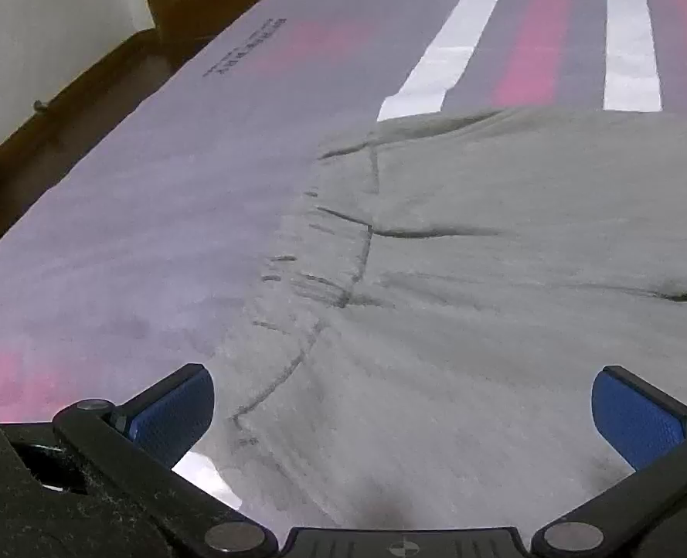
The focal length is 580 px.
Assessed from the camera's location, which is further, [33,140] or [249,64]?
[33,140]

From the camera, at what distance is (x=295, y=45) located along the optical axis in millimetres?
679

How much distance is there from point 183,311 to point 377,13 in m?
0.527

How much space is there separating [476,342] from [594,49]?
0.413 meters

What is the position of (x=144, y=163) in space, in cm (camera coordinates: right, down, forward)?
(-19.9, -11.1, 54.3)

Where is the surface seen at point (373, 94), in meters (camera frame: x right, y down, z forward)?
(0.028, -0.182, 0.553)

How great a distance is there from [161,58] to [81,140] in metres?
0.703

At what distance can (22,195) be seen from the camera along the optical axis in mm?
1879

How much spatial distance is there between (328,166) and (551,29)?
33.9cm

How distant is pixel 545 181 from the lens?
404 mm

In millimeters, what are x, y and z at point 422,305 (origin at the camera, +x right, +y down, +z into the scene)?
(47, 16, 342)

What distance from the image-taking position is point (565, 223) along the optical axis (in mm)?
368

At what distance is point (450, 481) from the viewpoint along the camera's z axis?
0.251 m

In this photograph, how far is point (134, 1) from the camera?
2.589m

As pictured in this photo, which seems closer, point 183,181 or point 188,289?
point 188,289

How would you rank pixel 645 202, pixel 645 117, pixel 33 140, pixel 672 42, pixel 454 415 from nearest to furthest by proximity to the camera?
pixel 454 415, pixel 645 202, pixel 645 117, pixel 672 42, pixel 33 140

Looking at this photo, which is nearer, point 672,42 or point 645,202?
point 645,202

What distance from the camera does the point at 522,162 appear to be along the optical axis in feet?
1.404

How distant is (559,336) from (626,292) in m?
0.053

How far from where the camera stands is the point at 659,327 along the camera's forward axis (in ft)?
0.922

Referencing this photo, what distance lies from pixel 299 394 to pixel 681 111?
0.405 metres

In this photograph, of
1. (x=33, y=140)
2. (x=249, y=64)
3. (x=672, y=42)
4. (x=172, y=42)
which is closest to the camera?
(x=672, y=42)

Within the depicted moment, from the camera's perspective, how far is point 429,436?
26.8cm
